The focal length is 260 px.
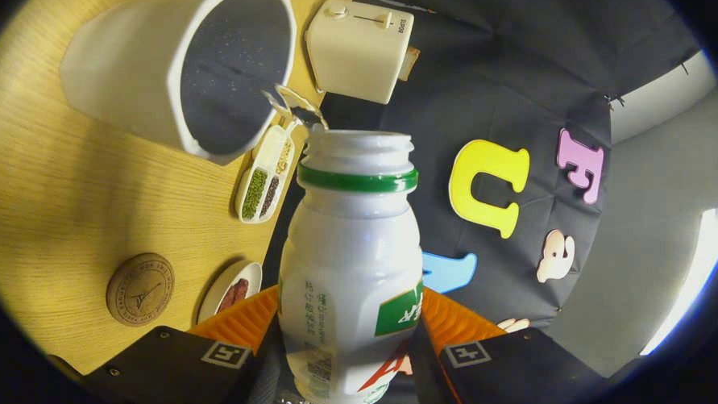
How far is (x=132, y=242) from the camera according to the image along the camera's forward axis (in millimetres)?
156

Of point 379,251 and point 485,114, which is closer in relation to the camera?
point 379,251

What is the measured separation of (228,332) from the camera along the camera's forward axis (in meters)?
0.086

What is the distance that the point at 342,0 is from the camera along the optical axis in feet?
1.112

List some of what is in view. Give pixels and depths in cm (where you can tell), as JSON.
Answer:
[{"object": "white cup", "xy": [182, 69]}, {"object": "round coaster", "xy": [140, 289], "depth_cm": 15.6}, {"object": "white bottle", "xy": [349, 266], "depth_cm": 8.1}, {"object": "wooden table", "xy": [61, 186]}]

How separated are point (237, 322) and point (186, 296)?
240mm

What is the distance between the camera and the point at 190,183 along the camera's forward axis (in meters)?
0.234

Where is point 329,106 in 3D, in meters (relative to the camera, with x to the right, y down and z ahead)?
(-0.086, -0.317, 0.720)

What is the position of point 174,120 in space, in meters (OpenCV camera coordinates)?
(-0.051, -0.025, 0.057)

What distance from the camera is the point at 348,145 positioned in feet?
0.254

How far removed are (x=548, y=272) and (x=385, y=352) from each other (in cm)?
103.5

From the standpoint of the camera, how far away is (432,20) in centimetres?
76.3

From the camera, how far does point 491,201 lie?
768 mm

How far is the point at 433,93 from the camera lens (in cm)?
75.4

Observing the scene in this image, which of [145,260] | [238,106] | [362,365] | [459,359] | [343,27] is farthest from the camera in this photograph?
[343,27]

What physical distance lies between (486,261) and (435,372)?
808 mm

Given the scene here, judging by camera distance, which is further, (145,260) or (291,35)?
(145,260)

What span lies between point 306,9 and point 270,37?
328 mm
